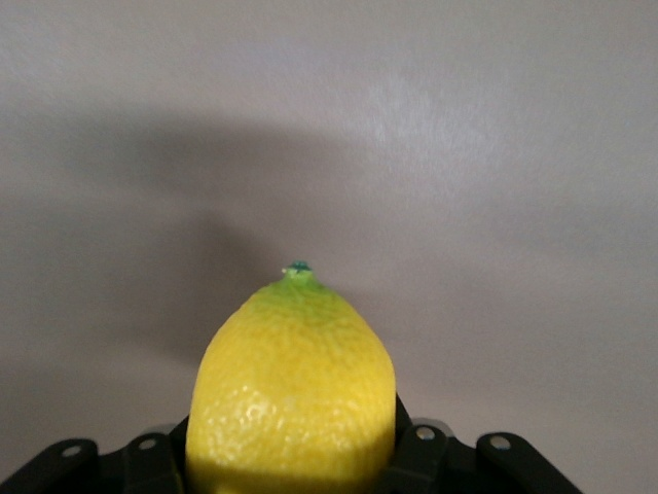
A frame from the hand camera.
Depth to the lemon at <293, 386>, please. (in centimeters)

9.1

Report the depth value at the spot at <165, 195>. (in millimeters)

211

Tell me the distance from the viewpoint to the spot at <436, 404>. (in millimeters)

250

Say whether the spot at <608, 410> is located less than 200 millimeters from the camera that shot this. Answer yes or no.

No

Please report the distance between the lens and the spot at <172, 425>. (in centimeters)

11.9

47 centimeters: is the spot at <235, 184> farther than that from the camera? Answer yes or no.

No

